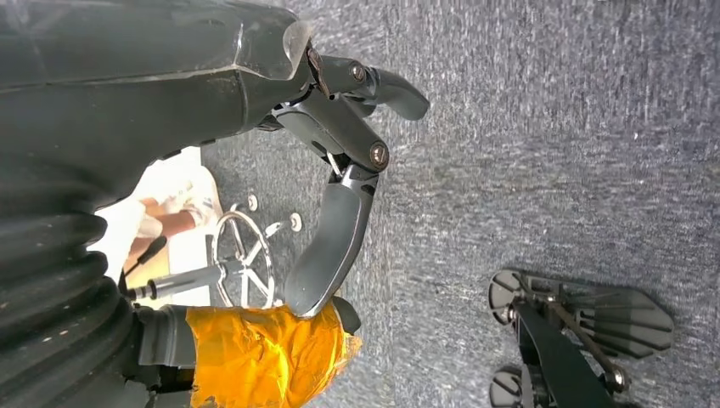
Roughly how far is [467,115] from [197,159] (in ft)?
2.911

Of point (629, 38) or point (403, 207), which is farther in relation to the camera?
point (403, 207)

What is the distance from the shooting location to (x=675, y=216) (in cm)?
41.6

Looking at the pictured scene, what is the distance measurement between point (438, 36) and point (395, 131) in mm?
166

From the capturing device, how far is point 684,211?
410mm

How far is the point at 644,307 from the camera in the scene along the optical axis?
435 millimetres

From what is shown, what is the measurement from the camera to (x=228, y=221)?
979 millimetres

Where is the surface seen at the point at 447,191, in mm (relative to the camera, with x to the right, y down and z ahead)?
(142, -24, 599)

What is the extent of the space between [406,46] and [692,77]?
38.2 cm

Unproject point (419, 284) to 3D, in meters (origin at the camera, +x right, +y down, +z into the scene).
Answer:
(0.105, 0.139, 0.660)

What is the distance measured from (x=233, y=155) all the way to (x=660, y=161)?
2.990ft

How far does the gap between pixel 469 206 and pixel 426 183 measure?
84 millimetres

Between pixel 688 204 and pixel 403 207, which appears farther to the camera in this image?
pixel 403 207

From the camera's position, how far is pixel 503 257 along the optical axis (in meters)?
0.552

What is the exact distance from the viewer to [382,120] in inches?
26.35

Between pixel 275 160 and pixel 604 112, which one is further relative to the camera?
pixel 275 160

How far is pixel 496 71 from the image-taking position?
52.6 cm

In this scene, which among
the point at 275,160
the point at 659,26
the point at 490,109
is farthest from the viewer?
the point at 275,160

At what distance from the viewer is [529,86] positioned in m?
0.499

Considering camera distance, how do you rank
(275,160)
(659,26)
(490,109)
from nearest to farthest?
(659,26), (490,109), (275,160)

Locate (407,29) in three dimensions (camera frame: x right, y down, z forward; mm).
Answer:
(78, -296, 613)

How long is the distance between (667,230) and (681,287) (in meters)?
0.067

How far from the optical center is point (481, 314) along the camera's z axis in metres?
0.588
